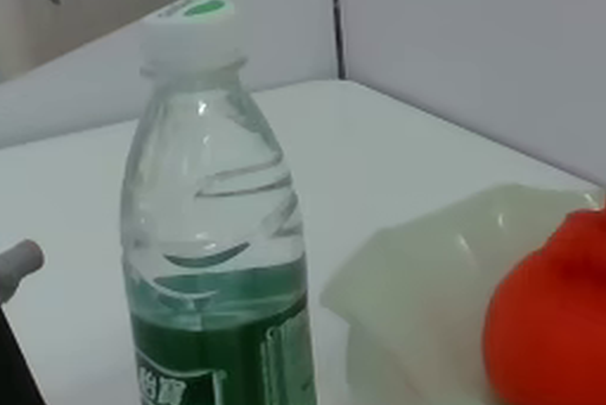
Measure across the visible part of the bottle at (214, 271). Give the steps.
Physical span ≈ 5.6 cm
Endpoints: (127, 280), (303, 263)
Span in pixels = √((303 − 127)² + (280 − 263)²) = 177 px
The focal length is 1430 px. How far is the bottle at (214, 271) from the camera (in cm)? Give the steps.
Distance from the camera = focal length × physical span / span in pixels = 1430 × 5.6 / 177 = 45.2 cm
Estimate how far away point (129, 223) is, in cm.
45.2
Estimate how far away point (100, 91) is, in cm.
94.1
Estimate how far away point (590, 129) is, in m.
0.750
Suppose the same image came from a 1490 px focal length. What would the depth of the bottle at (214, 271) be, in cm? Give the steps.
Distance from the camera = focal length × physical span / span in pixels = 1490 × 5.6 / 177 = 47.1 cm
